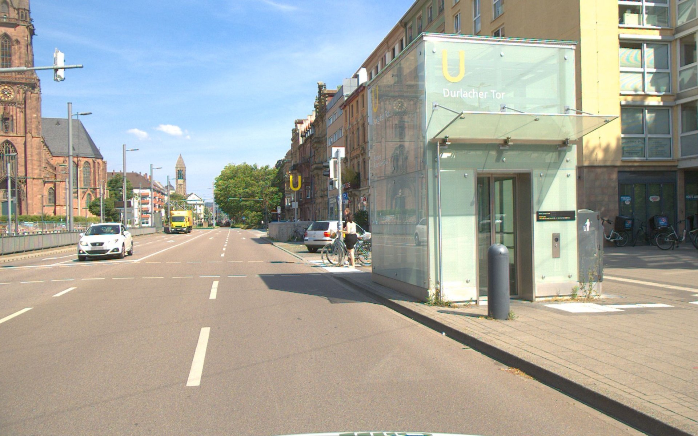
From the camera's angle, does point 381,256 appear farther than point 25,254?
No

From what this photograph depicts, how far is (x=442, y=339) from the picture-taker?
730cm

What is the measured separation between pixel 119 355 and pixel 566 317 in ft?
18.9

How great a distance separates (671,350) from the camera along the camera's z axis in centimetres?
612

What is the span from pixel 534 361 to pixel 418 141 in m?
5.00

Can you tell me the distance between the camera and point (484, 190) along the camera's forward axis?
1035cm

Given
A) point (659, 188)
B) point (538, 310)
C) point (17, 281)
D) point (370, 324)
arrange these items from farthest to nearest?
point (659, 188) → point (17, 281) → point (538, 310) → point (370, 324)

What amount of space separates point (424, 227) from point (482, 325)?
2485mm

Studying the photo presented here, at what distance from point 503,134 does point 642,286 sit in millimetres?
4629

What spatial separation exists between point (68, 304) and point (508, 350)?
8.21 metres

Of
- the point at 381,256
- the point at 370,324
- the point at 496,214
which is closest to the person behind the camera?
the point at 370,324

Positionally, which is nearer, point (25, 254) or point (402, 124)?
point (402, 124)

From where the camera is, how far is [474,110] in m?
9.75

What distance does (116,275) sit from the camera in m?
15.5

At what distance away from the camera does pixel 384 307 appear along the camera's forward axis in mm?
9921

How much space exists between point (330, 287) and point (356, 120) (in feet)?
183

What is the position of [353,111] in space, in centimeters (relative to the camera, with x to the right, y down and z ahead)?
(-12, -1163, 6932)

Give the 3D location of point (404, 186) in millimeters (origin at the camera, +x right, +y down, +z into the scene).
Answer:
(916, -491, 10780)

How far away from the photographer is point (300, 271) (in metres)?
16.5

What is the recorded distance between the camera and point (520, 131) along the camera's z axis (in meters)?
9.57

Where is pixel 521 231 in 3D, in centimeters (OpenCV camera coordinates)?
(296, 29, 1044)

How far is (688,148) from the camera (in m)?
25.0

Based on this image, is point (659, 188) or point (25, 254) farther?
point (25, 254)
